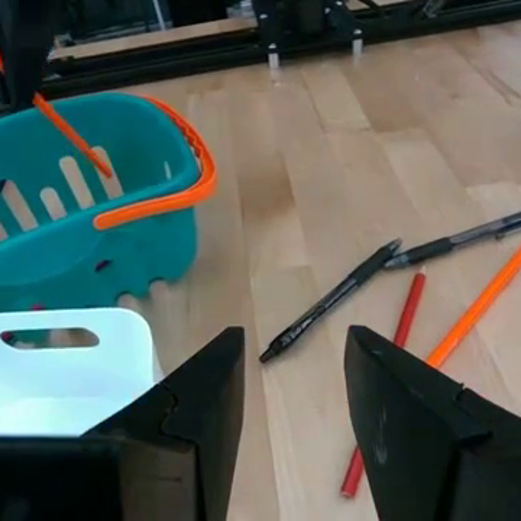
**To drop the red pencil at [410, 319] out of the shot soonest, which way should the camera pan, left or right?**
left

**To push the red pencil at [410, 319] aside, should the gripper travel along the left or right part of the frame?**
right

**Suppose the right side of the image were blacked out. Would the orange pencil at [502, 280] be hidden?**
yes

